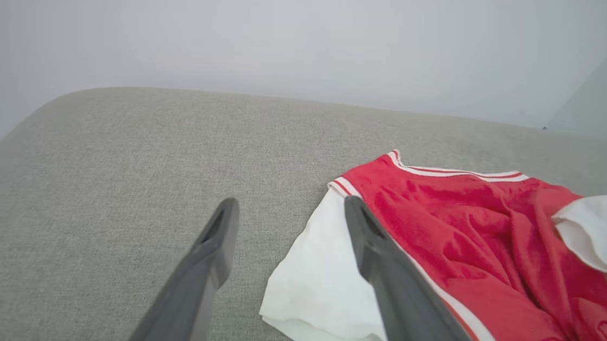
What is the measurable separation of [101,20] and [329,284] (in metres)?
0.52

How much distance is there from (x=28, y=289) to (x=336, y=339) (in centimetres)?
21.2

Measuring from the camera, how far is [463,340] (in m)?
0.05

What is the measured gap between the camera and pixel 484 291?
190 millimetres

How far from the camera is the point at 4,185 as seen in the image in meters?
0.23

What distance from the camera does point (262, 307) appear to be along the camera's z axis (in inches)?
7.07

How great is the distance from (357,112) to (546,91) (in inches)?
21.47

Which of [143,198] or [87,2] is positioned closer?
[143,198]

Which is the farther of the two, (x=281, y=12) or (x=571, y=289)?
(x=281, y=12)

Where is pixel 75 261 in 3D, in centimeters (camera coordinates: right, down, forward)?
(-16.8, 6.8, 18.5)

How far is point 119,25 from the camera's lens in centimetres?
41.1

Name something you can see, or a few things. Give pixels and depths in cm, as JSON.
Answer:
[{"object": "white sleeve", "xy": [316, 281], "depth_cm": 19.5}]

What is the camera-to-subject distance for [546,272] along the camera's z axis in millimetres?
199

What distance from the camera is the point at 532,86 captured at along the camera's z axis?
604 millimetres

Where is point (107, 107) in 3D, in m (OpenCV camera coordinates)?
(-0.254, -0.081, 0.328)

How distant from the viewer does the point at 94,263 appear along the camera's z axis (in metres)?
0.19

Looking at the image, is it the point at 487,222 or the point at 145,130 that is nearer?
the point at 487,222

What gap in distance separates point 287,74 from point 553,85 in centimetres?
61.8
